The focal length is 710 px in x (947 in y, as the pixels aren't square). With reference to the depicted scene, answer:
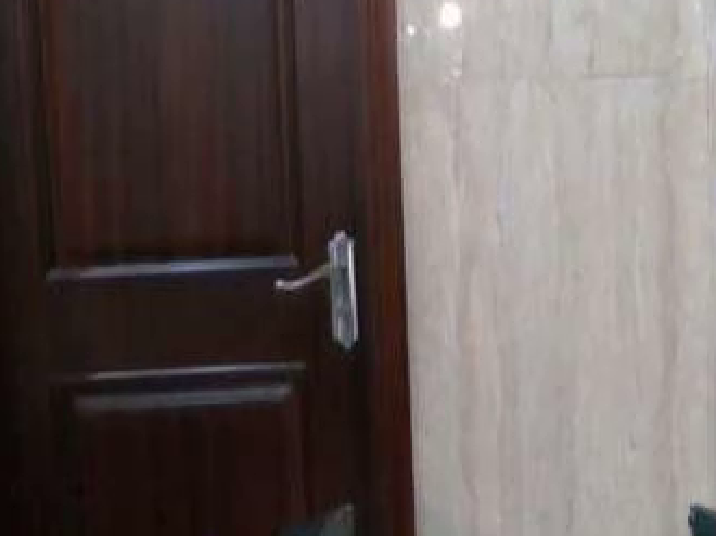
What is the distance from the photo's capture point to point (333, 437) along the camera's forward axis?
1241 millimetres

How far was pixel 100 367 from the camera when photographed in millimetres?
1301

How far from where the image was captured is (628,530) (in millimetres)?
1077

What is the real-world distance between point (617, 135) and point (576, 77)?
0.318 ft

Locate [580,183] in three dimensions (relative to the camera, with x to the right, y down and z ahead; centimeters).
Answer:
(35.9, -10.4, 108.3)

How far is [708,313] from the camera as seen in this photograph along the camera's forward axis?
3.466 feet

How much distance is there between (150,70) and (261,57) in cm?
19.0

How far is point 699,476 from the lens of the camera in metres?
1.059

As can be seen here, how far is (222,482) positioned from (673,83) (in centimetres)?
91.9

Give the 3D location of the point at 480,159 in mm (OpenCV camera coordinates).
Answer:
(199, -131, 1105)

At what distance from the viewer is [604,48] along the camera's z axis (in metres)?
1.075

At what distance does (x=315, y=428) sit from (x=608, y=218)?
570 millimetres

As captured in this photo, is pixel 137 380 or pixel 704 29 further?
pixel 137 380

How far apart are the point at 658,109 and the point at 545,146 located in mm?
189

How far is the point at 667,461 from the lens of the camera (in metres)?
1.068

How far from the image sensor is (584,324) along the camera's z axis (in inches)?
42.73

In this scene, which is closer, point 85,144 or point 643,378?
point 643,378

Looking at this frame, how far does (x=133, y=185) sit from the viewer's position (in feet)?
4.231

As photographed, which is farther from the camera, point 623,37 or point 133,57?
point 133,57

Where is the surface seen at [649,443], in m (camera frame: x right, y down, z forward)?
(0.476, 0.215, 1.072)

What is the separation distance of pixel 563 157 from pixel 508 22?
0.182 metres
